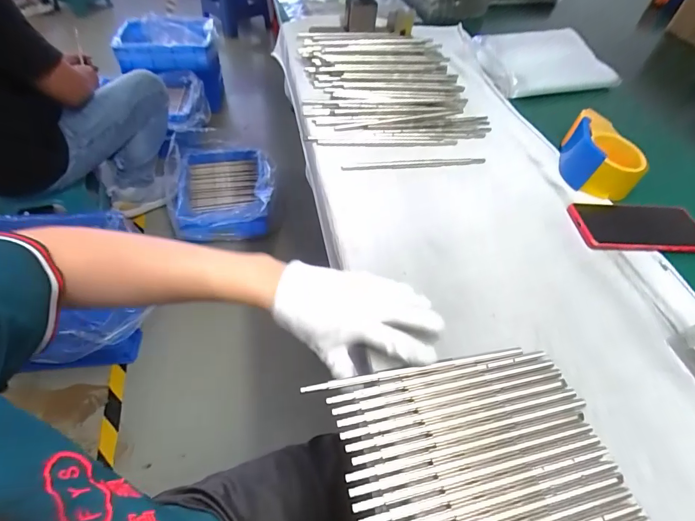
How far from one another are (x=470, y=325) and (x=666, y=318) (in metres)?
0.215

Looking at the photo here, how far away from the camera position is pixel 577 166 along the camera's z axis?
54.5 cm

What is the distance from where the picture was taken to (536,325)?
1.349ft

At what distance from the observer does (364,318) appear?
0.372 m

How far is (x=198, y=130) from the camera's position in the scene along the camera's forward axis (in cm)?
147.4

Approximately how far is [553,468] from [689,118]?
95.0 cm

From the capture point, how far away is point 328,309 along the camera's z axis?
1.211 ft

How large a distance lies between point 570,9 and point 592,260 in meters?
1.250

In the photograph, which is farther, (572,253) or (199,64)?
(199,64)

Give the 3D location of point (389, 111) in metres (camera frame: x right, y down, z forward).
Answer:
(0.067, -0.239, 0.631)

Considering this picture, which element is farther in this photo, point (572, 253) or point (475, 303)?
point (572, 253)

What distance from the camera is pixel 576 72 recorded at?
695 mm

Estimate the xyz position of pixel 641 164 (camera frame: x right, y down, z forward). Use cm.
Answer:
(38.5, -12.7, 51.8)

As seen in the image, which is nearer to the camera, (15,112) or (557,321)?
(557,321)

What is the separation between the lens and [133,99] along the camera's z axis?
1.099 meters

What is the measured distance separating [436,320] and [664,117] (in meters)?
0.949

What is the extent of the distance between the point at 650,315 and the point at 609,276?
57 millimetres

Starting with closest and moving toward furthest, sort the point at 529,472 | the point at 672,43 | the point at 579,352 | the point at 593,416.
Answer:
1. the point at 529,472
2. the point at 593,416
3. the point at 579,352
4. the point at 672,43

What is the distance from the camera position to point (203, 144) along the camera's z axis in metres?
1.510

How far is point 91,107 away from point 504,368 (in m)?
1.201

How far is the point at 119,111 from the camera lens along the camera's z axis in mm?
1089

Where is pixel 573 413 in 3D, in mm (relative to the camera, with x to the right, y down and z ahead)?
(198, 134, 349)

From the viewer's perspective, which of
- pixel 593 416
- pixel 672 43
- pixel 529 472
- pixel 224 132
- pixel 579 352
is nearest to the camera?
pixel 529 472
